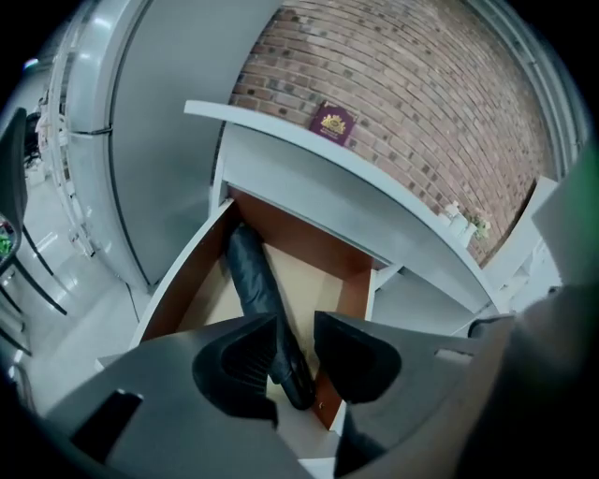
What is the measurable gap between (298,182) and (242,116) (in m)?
0.095

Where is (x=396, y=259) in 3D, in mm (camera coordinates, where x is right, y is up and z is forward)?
(159, -29, 204)

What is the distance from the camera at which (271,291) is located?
0.700 feet

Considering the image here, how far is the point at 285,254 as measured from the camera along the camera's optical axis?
0.317m

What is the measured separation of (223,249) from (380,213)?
28.8cm

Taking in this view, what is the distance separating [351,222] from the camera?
18.5 centimetres

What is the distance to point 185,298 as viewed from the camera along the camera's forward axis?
0.643ft

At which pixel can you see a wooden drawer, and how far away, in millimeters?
[182, 280], 173 millimeters

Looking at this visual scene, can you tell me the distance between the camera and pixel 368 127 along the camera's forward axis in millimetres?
497

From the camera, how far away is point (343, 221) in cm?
18.7

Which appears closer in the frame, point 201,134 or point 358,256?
point 358,256

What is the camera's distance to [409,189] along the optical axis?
1.981 feet

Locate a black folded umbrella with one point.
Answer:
(258, 280)

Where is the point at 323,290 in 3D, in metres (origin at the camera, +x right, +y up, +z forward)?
(0.055, -0.108, 0.302)

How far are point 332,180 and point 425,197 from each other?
81.1cm

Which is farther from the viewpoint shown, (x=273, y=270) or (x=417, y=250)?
(x=273, y=270)

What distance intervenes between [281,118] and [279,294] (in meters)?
0.727

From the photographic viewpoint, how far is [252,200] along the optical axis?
21.3 centimetres

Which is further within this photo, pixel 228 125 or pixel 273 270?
pixel 273 270
